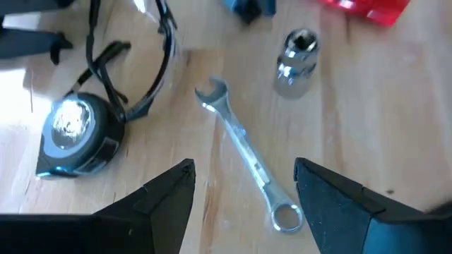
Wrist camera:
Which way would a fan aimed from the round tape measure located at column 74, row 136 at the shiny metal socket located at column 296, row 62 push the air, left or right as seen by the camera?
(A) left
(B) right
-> B
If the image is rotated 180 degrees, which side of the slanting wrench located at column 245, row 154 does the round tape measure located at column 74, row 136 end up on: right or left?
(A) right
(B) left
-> A
